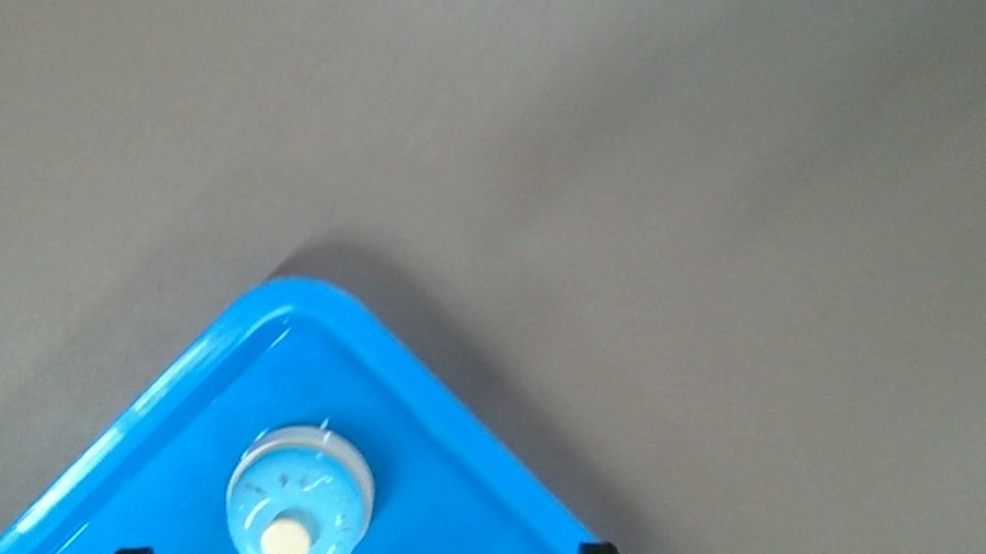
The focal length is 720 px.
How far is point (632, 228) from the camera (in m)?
0.30
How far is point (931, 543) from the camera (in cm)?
32.8
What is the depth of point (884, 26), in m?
0.28
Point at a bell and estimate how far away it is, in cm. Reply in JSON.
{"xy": [297, 504], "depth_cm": 28.9}
